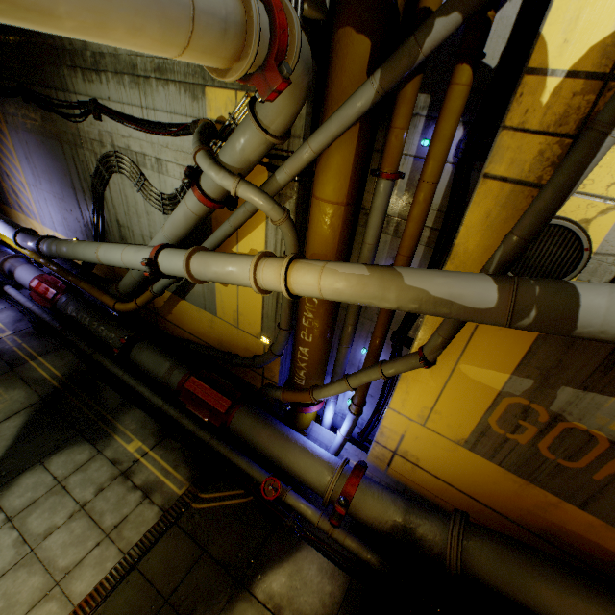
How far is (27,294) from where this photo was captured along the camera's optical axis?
33.8 ft

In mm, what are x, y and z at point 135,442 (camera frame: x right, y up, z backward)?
(-3688, -2886, -6574)

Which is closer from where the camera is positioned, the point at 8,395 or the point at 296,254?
the point at 296,254

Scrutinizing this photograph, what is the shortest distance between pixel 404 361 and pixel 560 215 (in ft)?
8.40

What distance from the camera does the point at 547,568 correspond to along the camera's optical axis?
4.18m

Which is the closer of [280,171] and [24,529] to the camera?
[280,171]

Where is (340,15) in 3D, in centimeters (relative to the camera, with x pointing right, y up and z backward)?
(36, 316, -333)

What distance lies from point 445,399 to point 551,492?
2014 millimetres

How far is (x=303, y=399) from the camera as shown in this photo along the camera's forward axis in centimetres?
584

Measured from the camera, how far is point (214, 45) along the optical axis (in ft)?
6.86

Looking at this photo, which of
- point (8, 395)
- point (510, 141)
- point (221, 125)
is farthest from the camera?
point (8, 395)

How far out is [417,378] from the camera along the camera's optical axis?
16.6 ft

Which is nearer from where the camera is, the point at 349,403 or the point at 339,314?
the point at 339,314

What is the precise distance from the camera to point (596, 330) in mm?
2496

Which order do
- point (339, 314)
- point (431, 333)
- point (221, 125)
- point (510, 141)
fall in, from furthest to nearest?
point (339, 314) → point (221, 125) → point (431, 333) → point (510, 141)

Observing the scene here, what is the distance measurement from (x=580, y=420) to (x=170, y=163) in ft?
25.6

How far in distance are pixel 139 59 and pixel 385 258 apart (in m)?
5.41

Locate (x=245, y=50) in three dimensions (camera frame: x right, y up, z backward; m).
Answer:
(-0.46, 1.90, -2.27)

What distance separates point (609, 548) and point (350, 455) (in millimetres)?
4175

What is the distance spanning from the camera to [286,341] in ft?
20.1

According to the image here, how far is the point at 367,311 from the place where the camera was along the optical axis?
5570 mm

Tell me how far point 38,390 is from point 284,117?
832 centimetres

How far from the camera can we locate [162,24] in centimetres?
176
